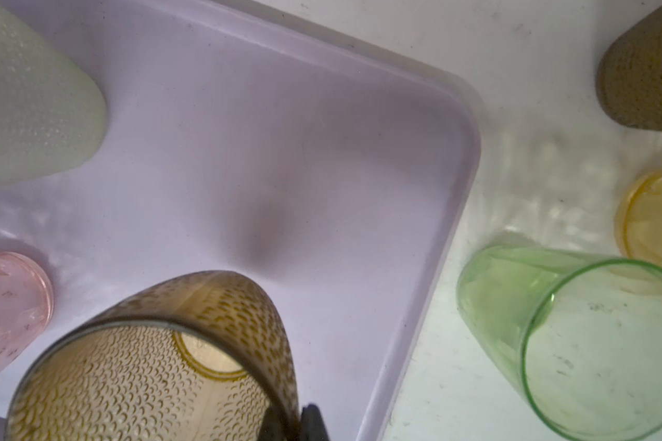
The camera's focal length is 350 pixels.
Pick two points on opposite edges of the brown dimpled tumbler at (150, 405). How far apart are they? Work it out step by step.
Real size ≈ 6.8 cm
Opposite edges: (12, 405), (298, 405)
Size in pixels = 298 − 12 = 286 px
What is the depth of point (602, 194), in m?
0.21
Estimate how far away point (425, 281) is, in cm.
20.6
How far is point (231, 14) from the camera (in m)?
0.19
